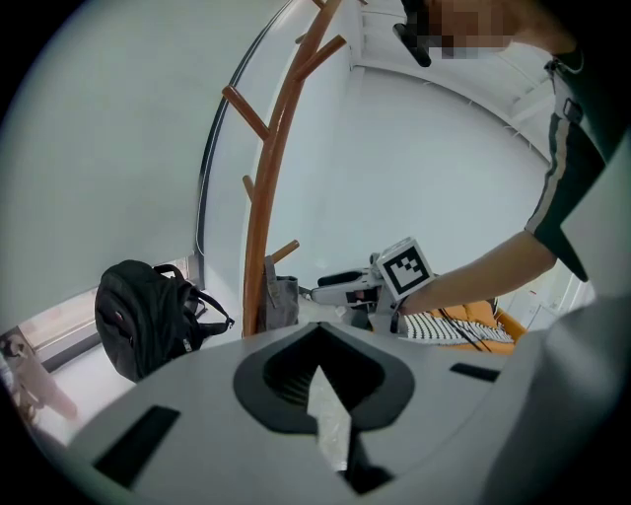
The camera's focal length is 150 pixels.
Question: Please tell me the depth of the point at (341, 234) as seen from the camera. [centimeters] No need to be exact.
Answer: 141 centimeters

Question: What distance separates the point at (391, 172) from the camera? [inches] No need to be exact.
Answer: 46 inches

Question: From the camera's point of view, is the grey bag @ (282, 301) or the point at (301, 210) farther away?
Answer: the point at (301, 210)

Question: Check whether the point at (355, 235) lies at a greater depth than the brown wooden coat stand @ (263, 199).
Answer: yes

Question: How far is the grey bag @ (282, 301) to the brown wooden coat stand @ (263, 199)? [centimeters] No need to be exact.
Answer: 19 centimeters

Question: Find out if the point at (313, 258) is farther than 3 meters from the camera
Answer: no

